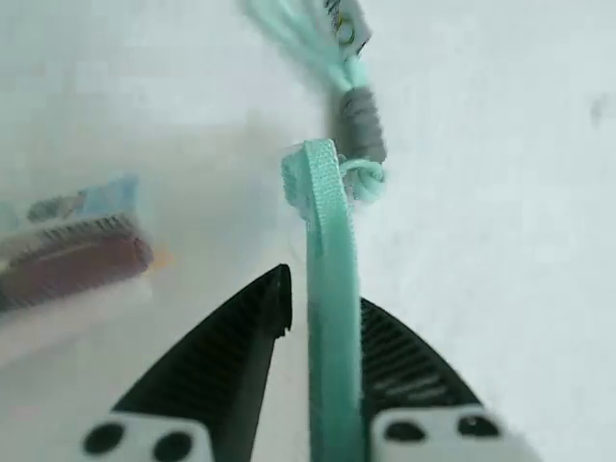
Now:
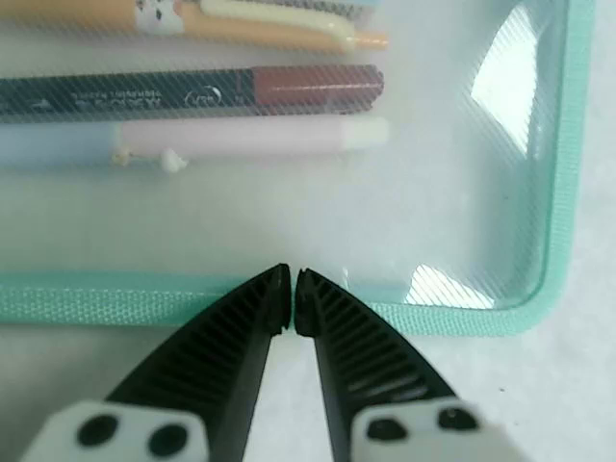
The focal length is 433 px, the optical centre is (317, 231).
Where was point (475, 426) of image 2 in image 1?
on the gripper
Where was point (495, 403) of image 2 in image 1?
out of view
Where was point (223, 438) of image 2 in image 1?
on the gripper
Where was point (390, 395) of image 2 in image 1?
on the gripper
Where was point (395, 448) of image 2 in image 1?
on the gripper
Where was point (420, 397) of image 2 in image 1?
on the gripper
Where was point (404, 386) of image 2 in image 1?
on the gripper
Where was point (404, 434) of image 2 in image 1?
on the gripper
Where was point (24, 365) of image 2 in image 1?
out of view
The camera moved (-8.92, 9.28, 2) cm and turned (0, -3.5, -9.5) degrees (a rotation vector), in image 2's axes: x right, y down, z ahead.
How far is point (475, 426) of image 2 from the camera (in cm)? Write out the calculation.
Match in image 1: it moves with the camera, so can't triangulate
Depth by eye ≈ 7.6 cm
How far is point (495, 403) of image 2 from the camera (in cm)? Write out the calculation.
Match in image 1: out of view, so can't triangulate
Depth by eye ≈ 17.0 cm
